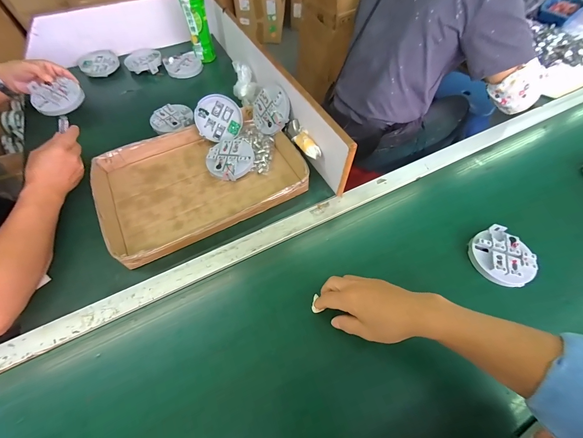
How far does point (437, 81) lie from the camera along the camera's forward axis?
27.04 inches

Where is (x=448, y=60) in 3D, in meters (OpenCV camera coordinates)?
(0.378, -0.383, 0.636)

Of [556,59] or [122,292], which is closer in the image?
[122,292]

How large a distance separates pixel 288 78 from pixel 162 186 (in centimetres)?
34.9

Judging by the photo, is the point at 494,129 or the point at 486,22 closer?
the point at 486,22

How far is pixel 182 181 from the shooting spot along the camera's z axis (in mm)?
554

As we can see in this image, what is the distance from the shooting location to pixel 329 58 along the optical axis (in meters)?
1.30

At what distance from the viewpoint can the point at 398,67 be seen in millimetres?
666

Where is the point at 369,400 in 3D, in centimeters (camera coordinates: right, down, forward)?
(12.4, 29.1, 42.3)

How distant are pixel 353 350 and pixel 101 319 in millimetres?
414

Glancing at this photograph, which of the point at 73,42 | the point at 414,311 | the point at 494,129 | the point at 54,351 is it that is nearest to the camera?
the point at 414,311

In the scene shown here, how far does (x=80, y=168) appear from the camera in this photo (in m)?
0.50

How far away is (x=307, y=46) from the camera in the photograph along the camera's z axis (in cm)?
136.1

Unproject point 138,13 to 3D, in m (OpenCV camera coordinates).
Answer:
(-0.457, -0.612, 0.769)

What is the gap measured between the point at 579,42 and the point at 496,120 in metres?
0.30

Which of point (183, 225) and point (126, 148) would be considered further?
point (126, 148)

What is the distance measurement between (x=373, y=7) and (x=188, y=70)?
538 millimetres

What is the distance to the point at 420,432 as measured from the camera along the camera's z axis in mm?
391

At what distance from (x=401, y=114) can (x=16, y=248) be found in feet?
2.90

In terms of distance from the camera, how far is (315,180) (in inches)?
22.26

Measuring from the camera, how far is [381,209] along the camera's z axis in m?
0.58

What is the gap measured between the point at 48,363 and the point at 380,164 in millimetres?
899

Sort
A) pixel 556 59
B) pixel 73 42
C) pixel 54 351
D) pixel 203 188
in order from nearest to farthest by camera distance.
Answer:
pixel 54 351
pixel 203 188
pixel 73 42
pixel 556 59
